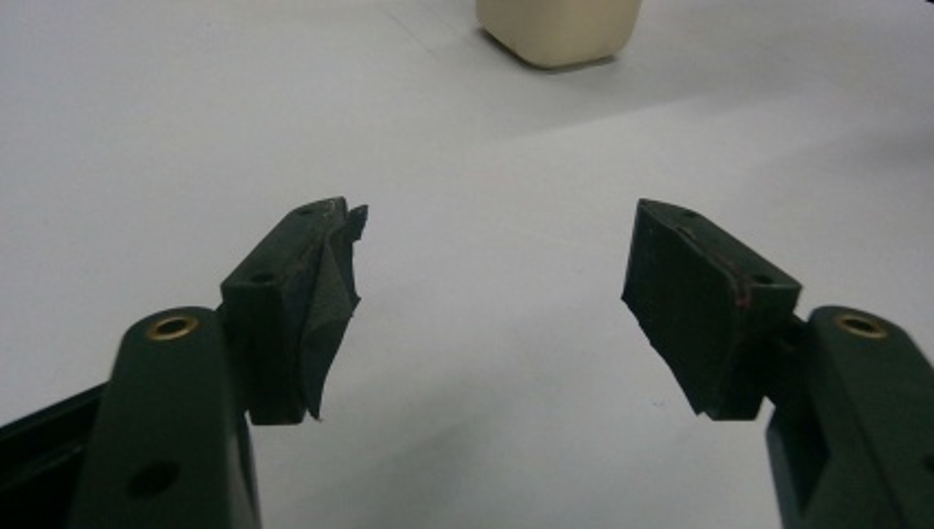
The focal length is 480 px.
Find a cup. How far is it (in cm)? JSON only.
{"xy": [562, 29], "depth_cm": 26.2}
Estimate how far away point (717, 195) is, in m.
0.22
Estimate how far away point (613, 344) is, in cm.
16.0
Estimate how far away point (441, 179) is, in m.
0.21
